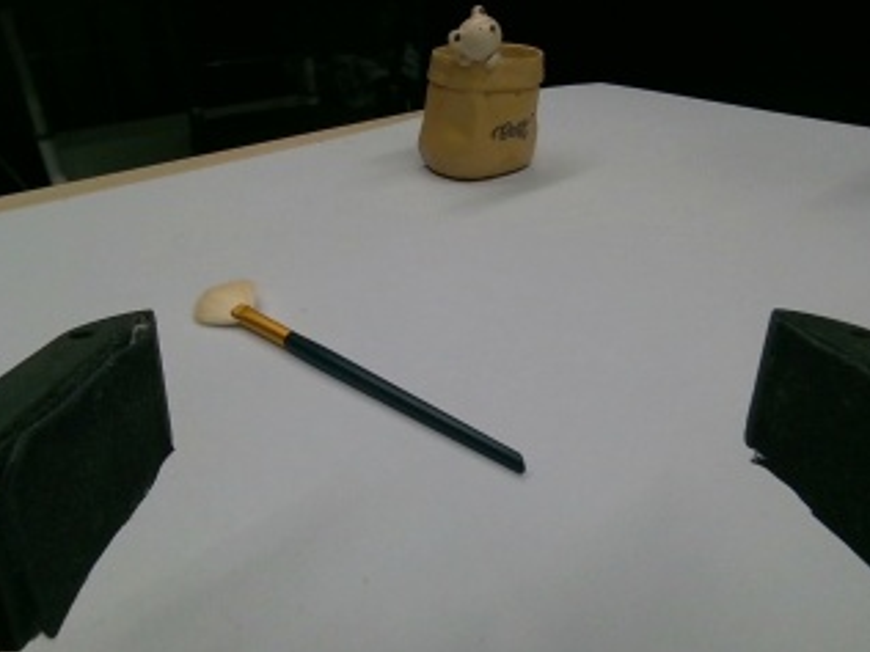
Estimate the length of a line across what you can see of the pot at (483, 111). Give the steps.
Real size: about 7.6 cm
Opposite edges: (427, 89), (539, 101)
Size in pixels = sqrt((539 - 427)^2 + (101 - 89)^2) = 113 px
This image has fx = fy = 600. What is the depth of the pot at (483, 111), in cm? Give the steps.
Distance = focal length * real size / size in pixels = 600 * 7.6 / 113 = 40.4 cm
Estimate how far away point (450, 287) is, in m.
0.287
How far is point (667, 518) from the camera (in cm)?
17.1
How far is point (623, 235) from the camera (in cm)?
33.7
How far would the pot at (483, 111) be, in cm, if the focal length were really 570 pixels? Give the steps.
Distance = focal length * real size / size in pixels = 570 * 7.6 / 113 = 38.3 cm
